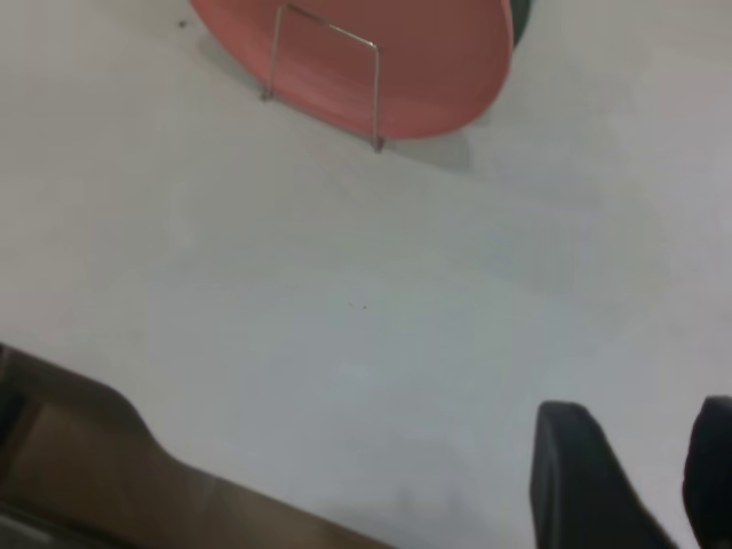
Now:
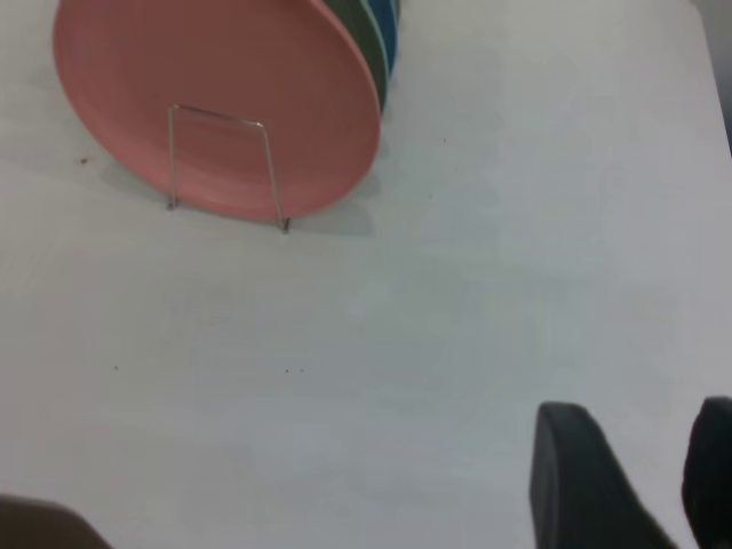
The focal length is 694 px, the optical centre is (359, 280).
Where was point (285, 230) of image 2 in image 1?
[378, 149]
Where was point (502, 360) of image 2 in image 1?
[571, 344]
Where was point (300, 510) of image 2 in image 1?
[331, 448]
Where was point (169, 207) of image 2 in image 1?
[262, 98]
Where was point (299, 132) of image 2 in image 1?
[416, 53]
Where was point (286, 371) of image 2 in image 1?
[347, 305]
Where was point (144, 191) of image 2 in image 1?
[240, 73]
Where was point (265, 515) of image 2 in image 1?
[298, 445]
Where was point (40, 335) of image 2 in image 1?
[113, 214]
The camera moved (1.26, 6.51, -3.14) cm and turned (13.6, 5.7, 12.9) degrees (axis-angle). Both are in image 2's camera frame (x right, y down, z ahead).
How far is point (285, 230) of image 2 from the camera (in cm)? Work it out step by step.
Same point in image 1: (378, 149)
Lens distortion: small
With the camera's turn undone = (378, 149) rotated by (-13.6, -5.7, -12.9) degrees = (298, 321)
Parallax in y = 321 − 230 = 91 px
Pixels from centre = 321 − 280 = 41 px
Depth = (focal length × move down − pixels from centre × move ahead) ÷ parallax = (694 × 6.51 − 41 × (-3.14)) ÷ 91 = (4517.94 − (-128.74)) ÷ 91 = 4646.68 ÷ 91 = 51.1 cm
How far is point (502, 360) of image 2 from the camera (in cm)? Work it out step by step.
Same point in image 1: (571, 344)
Lens distortion: small
With the camera's turn undone = (571, 344) rotated by (-13.6, -5.7, -12.9) degrees = (533, 468)
Parallax in y = 468 − 360 = 108 px
Pixels from centre = 468 − 280 = 188 px
Depth = (focal length × move down − pixels from centre × move ahead) ÷ parallax = (694 × 6.51 − 188 × (-3.14)) ÷ 108 = (4517.94 − (-590.32)) ÷ 108 = 5108.26 ÷ 108 = 47.3 cm
